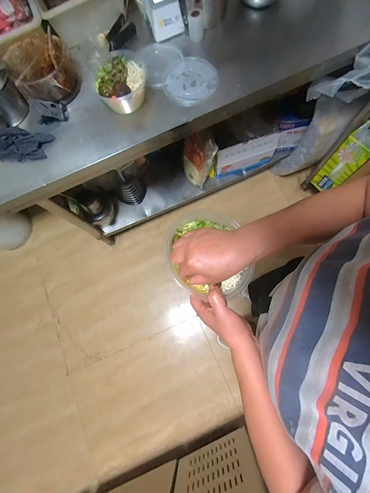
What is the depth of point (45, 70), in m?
0.657
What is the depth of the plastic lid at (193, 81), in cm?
68.9
